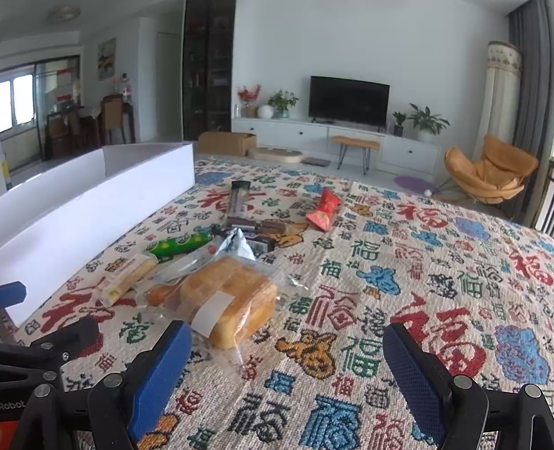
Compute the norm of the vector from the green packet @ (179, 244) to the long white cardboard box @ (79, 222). 153 mm
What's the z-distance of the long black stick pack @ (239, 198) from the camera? 511 mm
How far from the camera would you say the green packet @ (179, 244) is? 358 mm
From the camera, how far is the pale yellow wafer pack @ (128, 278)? 292 mm
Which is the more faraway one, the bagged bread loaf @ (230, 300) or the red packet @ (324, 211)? the red packet
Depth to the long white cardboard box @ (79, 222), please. 309 mm
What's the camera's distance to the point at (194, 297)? 226 mm
